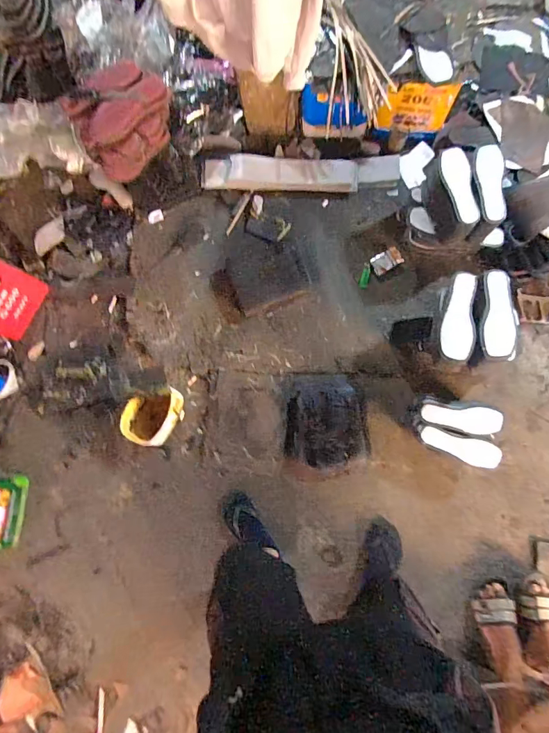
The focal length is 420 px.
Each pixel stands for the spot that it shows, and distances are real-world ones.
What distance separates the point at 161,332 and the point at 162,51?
2.968 feet

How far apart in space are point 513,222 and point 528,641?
3.886 ft

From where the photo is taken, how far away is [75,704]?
127.6 cm

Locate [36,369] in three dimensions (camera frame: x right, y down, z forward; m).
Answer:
(-0.839, 0.011, 1.464)

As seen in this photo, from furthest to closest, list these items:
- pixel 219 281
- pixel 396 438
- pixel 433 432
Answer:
1. pixel 219 281
2. pixel 396 438
3. pixel 433 432

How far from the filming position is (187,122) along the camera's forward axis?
4.515 ft

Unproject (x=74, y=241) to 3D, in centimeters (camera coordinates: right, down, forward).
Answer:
(-72.8, -45.4, 151.3)

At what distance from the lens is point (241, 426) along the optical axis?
139.4cm

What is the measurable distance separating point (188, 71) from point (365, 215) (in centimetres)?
77.7

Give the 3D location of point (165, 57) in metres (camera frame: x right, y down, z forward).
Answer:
(-0.358, -1.011, 1.359)

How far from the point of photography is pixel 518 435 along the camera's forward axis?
1324 millimetres

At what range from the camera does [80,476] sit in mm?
1401

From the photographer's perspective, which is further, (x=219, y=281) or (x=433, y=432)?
(x=219, y=281)

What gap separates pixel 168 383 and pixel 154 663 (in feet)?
2.860

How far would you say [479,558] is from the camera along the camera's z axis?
4.100ft

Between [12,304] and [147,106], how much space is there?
2.530ft

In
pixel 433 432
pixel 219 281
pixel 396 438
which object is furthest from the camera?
pixel 219 281

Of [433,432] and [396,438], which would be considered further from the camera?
[396,438]

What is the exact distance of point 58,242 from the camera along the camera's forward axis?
1.519 meters

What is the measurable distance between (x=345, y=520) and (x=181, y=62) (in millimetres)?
1576

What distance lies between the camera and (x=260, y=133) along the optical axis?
4.672ft

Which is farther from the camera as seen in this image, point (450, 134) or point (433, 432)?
point (450, 134)

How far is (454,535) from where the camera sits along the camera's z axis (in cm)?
128.6
